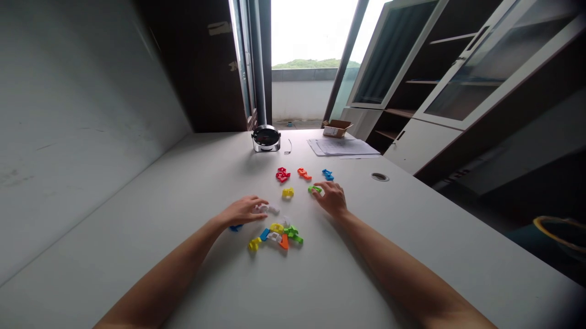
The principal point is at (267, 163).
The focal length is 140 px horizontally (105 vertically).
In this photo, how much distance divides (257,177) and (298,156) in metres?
0.275

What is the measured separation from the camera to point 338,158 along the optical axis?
726 millimetres

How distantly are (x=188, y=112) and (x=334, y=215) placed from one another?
122.1cm

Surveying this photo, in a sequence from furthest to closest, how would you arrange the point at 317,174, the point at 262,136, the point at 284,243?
1. the point at 262,136
2. the point at 317,174
3. the point at 284,243

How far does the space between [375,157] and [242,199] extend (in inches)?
29.17

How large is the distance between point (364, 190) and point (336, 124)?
0.612 meters

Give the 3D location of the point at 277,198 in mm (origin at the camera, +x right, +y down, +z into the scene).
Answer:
(37, 165, 511)

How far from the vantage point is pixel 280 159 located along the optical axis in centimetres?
72.9

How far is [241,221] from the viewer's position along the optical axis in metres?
0.376

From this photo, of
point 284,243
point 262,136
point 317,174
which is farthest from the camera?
point 262,136

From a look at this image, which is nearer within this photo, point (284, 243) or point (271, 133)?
point (284, 243)

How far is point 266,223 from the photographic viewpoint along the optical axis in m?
0.419

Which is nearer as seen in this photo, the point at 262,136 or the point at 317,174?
the point at 317,174

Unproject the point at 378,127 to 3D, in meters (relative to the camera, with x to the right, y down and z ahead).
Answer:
(5.382, -2.350, 6.928)

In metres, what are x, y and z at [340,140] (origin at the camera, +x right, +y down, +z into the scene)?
(0.464, -0.195, 0.903)

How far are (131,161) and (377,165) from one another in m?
1.142

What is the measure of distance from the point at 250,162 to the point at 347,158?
503 mm

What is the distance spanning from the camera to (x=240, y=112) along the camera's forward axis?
1.038 meters

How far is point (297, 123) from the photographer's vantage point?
3131 mm

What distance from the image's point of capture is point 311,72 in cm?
233.1

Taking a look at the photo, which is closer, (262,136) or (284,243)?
(284,243)

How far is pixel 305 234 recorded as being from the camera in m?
0.391

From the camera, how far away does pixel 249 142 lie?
0.929m
